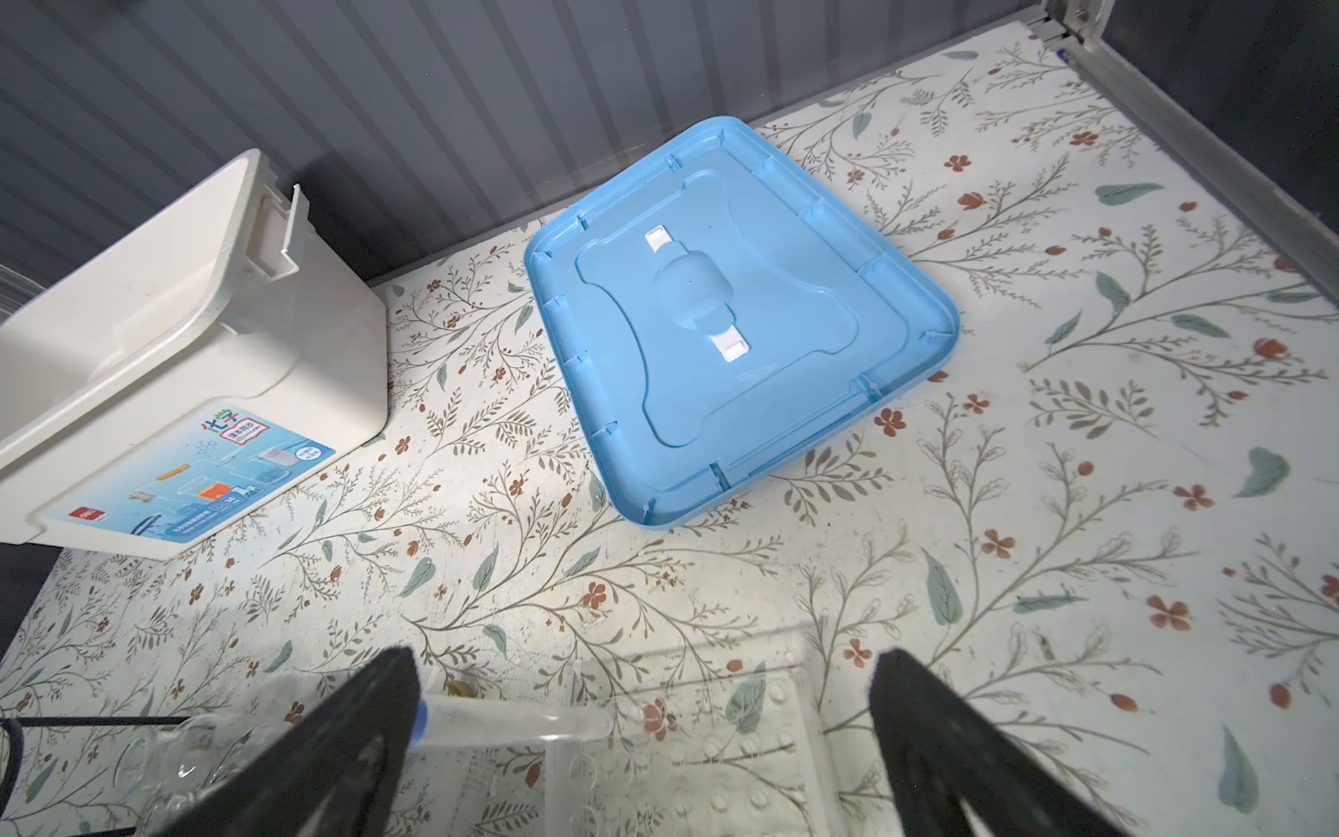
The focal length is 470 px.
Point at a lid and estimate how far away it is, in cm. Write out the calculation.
Position in the image: (741, 318)
Edge pixels: (572, 398), (860, 219)
Apparent size = √((860 − 572)² + (398 − 219)²) = 339 px
True size ≈ 24.8 cm
Depth = focal length × true size / apparent size = 470 × 24.8 / 339 = 34.4 cm
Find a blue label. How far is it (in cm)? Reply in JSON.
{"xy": [192, 478], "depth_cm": 39.3}
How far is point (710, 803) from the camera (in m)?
0.23
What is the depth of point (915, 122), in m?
0.39
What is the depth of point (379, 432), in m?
0.45
